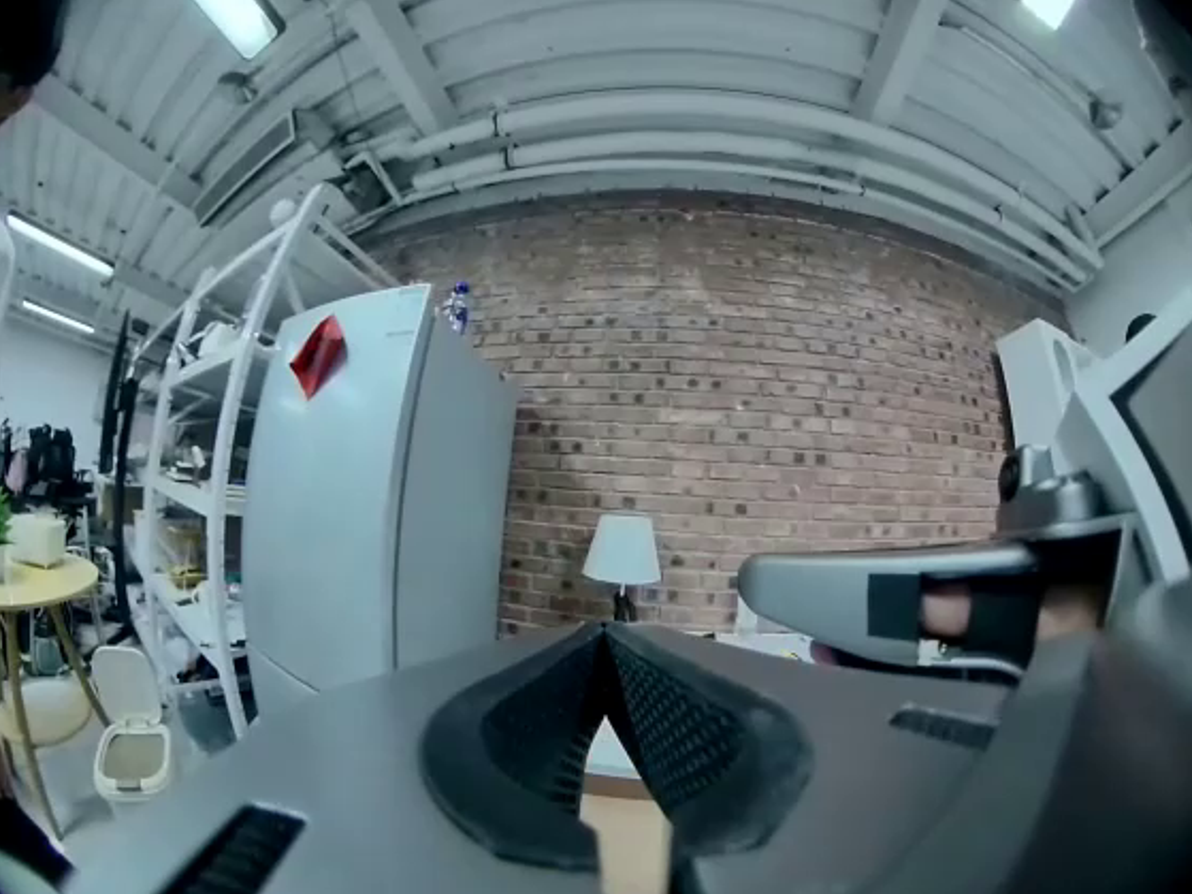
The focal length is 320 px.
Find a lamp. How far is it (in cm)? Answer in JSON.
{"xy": [623, 557], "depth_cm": 80.2}
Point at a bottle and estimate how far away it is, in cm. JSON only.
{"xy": [457, 308], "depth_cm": 78.3}
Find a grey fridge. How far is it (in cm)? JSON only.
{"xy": [376, 479], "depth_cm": 50.3}
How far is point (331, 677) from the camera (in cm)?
46.1
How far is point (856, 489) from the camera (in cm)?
92.8
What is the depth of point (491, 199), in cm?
133.2
